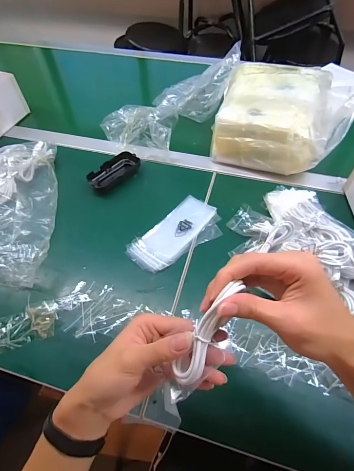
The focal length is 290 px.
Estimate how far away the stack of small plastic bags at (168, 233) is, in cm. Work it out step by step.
Edge pixels: (141, 268), (215, 207)
Actual size: about 17.0 cm
Size in pixels = sqrt((215 - 141)^2 + (268 - 207)^2) = 96 px
Distance from the camera = focal length * actual size / size in pixels = 290 * 17.0 / 96 = 51.4 cm
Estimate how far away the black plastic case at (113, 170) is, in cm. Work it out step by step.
Edge pixels: (92, 187), (137, 156)
Actual size: about 11.2 cm
Size in pixels = sqrt((137 - 92)^2 + (187 - 156)^2) = 55 px
Distance from the camera = focal length * actual size / size in pixels = 290 * 11.2 / 55 = 59.1 cm
